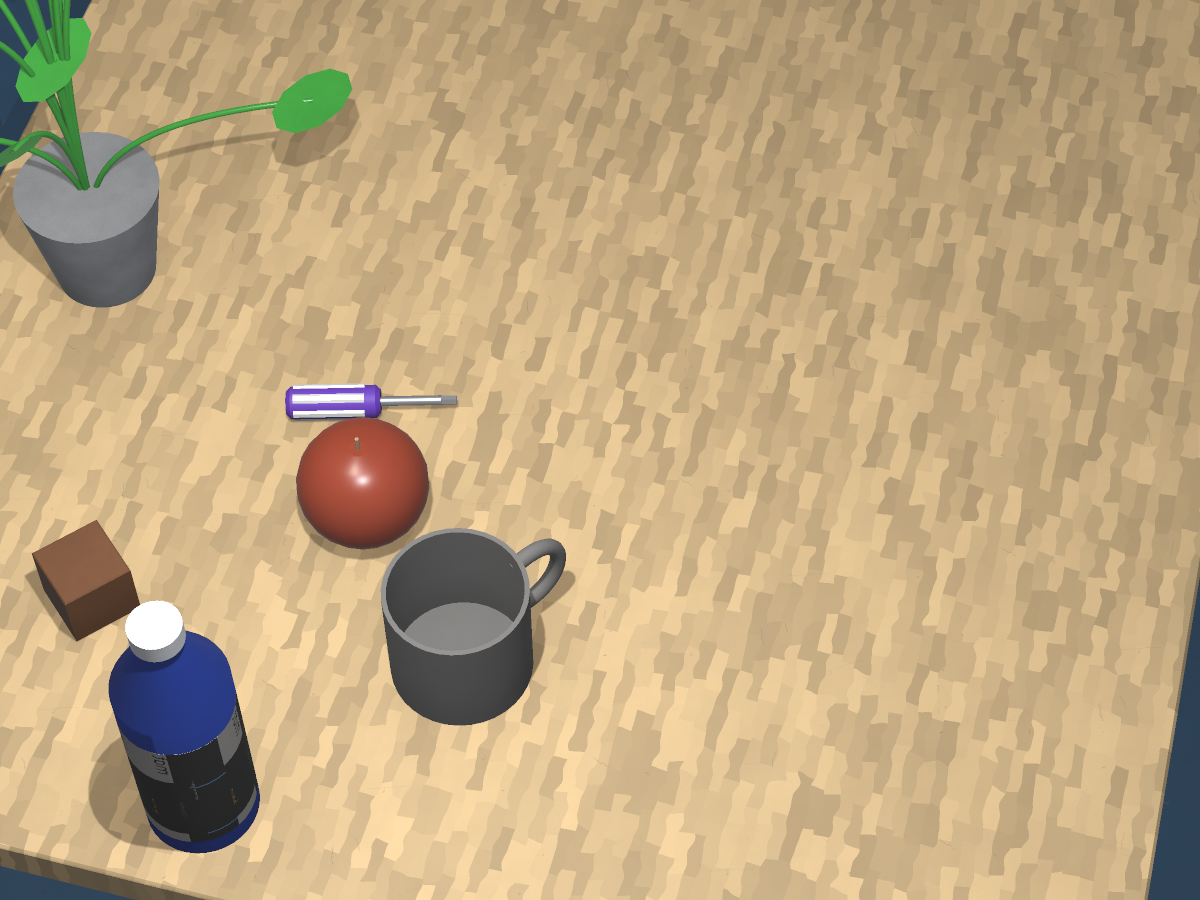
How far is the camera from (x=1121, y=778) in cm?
155.8

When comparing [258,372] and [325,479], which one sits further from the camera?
[258,372]

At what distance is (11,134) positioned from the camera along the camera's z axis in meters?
2.69

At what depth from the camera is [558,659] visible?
1.61m

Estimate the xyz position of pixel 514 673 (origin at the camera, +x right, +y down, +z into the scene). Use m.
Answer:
(-0.051, 0.132, 1.561)

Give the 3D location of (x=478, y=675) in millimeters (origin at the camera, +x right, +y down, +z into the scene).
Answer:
(-71, 131, 1535)

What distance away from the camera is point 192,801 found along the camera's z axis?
4.855ft

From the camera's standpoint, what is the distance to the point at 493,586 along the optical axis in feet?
5.25

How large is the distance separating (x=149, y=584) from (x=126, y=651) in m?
0.22

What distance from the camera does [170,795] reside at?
58.04 inches

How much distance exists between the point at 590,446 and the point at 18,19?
4.346 ft

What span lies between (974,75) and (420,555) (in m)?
0.59

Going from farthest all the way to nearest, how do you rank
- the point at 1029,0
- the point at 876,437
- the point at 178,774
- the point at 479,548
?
the point at 1029,0
the point at 876,437
the point at 479,548
the point at 178,774

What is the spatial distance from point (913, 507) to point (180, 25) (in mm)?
653

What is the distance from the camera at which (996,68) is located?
188.1 centimetres

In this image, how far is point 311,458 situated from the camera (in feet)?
5.29

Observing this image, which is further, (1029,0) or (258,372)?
(1029,0)
